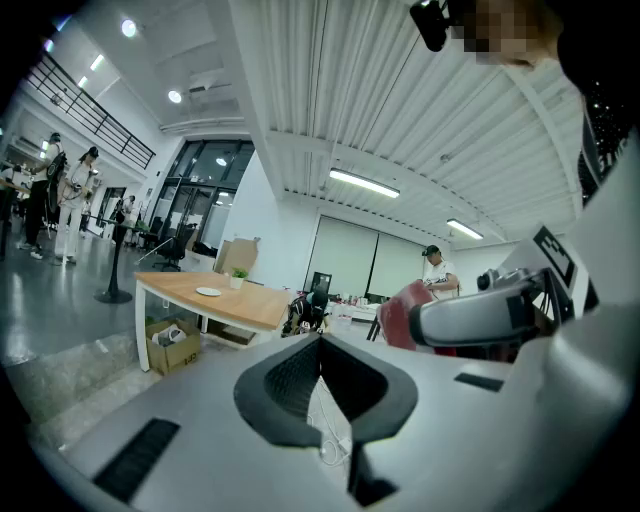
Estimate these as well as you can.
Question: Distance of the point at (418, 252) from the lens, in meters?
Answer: 4.176 m

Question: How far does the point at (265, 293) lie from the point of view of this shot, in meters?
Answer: 1.277 m

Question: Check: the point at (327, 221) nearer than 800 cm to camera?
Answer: yes

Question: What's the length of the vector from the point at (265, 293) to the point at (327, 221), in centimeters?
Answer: 302.1 cm

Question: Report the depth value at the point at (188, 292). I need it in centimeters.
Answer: 68.8 cm

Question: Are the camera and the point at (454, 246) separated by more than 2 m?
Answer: yes

